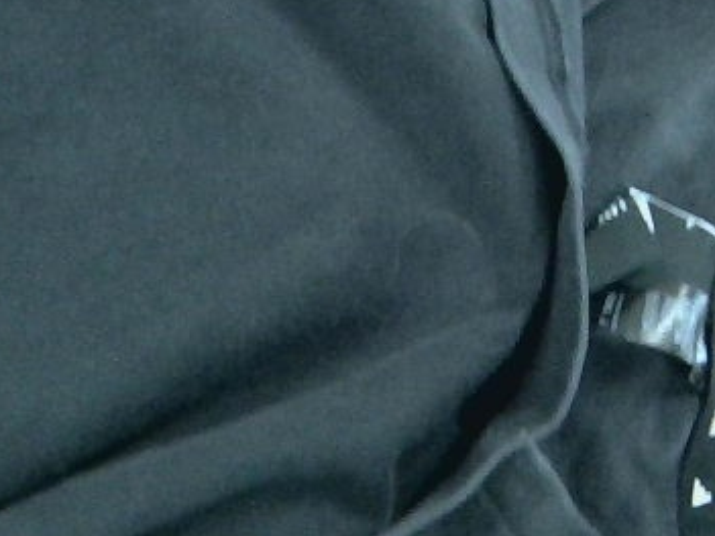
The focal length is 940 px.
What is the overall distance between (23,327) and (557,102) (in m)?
0.116

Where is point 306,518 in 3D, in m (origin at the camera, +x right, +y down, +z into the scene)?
(-0.010, 0.050, 0.186)

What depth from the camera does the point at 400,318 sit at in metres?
0.196

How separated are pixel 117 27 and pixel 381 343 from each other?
0.082 meters

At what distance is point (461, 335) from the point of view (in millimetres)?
195

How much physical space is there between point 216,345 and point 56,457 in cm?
3.6

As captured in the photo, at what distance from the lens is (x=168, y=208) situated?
18.9cm

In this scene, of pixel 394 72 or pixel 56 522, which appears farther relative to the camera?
pixel 394 72

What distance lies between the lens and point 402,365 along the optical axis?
0.625 ft

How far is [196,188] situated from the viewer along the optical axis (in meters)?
0.191

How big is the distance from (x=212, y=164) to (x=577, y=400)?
95 millimetres

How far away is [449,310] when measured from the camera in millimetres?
197

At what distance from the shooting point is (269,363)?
0.191 metres

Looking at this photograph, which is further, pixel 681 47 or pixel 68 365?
pixel 681 47

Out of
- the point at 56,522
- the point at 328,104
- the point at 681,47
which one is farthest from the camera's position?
the point at 681,47

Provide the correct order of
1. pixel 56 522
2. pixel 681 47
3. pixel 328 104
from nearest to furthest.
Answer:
pixel 56 522
pixel 328 104
pixel 681 47

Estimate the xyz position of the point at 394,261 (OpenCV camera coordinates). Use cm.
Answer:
(0.8, -0.1, 19.8)

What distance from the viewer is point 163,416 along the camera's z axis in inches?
7.30

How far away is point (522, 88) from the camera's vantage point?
19.6 centimetres

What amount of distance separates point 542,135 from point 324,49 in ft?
0.164

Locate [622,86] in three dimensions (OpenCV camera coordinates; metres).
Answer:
(0.061, -0.042, 0.215)

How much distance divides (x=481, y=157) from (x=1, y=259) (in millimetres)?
98

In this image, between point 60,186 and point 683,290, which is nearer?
point 60,186
